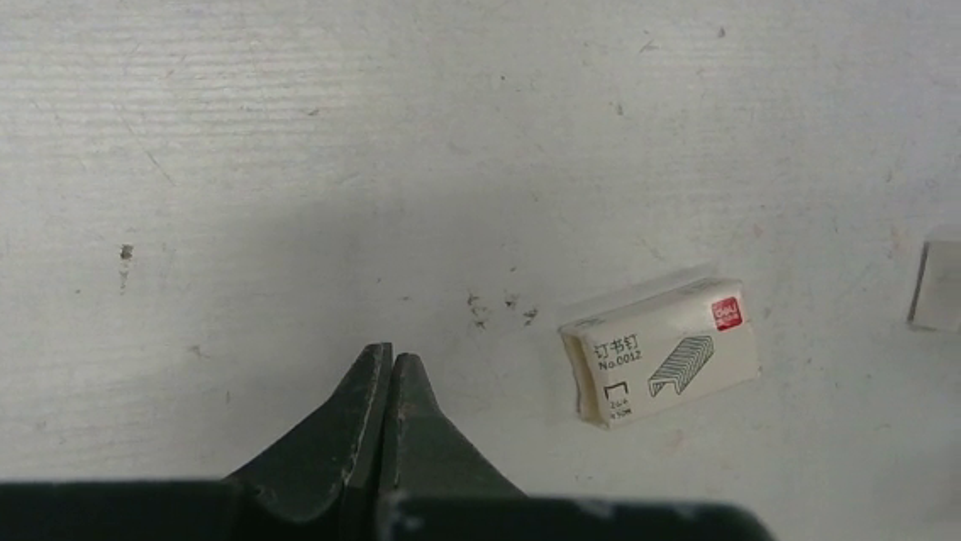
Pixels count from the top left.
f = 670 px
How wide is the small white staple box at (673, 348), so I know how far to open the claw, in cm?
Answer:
roughly 3.2 centimeters
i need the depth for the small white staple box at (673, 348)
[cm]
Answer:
The camera is 19.0 centimeters from the small white staple box at (673, 348).
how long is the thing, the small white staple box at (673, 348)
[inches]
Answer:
About 2.1 inches.
